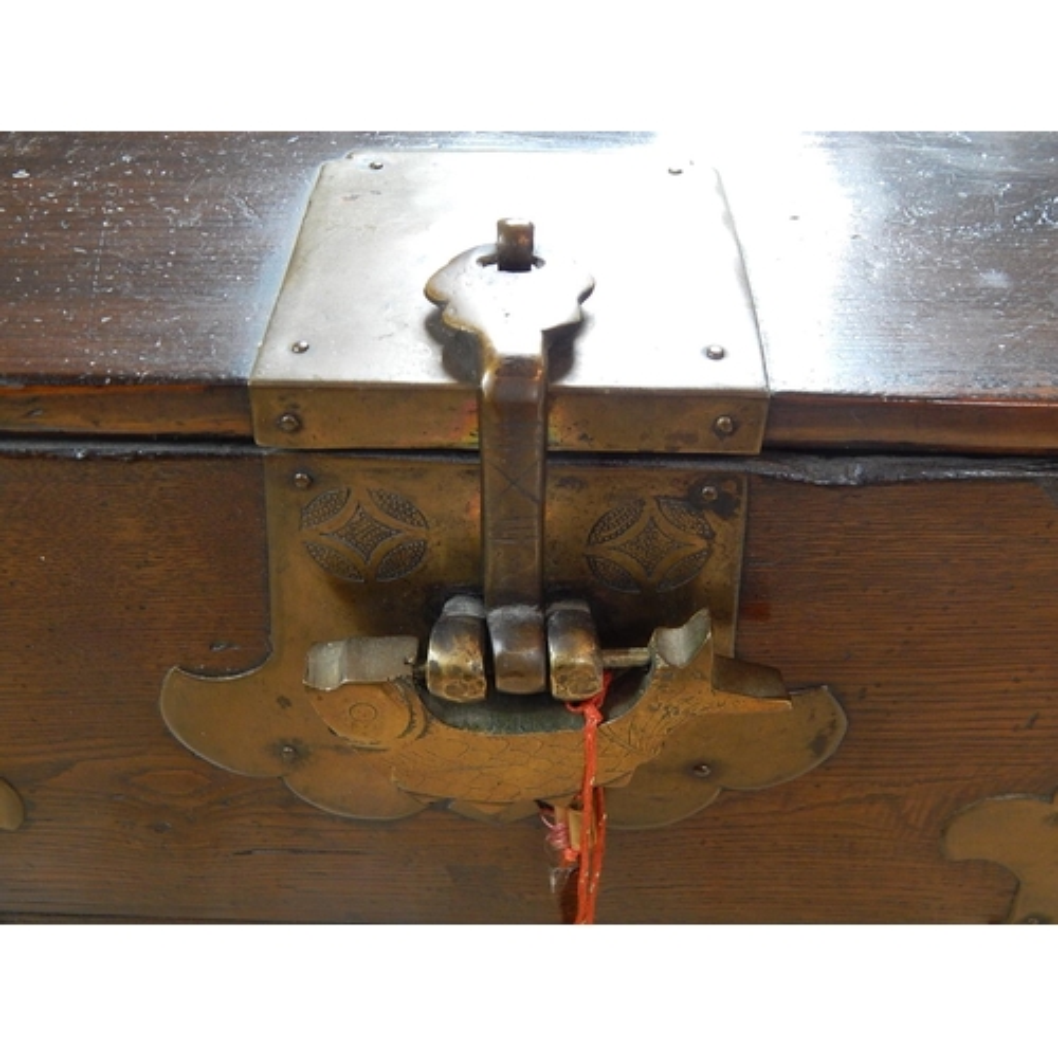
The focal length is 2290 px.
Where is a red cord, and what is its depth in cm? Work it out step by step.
Pixel: (589, 817)
Endpoints: (576, 923), (604, 673)
Size in pixels = √((604 − 576)² + (923 − 673)²) = 252 px
Physical size ≈ 6.4 cm
Depth = focal length × physical size / size in pixels = 2290 × 6.4 / 252 = 58.2 cm
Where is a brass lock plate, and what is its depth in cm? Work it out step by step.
Pixel: (409, 576)
Endpoints: (163, 695), (743, 491)
Size in pixels = √((743 − 163)² + (695 − 491)²) = 615 px
Physical size ≈ 14.9 cm
Depth = focal length × physical size / size in pixels = 2290 × 14.9 / 615 = 55.5 cm
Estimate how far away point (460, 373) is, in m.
0.532
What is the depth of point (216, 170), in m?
0.638
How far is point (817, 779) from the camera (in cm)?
60.5
